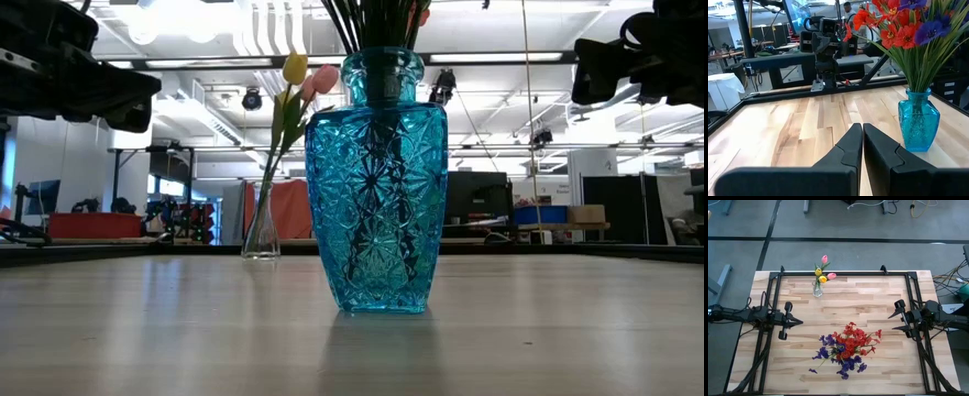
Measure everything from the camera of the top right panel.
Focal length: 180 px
[request] From where this photo was taken, how far away is the blue vase at <918, 120>?
(A) 0.113 metres
(B) 0.332 metres
(C) 0.194 metres
(D) 0.066 metres
[reply] B
[request] What's the minimum gripper opening that fits around the blue vase at <918, 120>?
(A) 0.076 metres
(B) 0.031 metres
(C) 0.048 metres
[reply] A
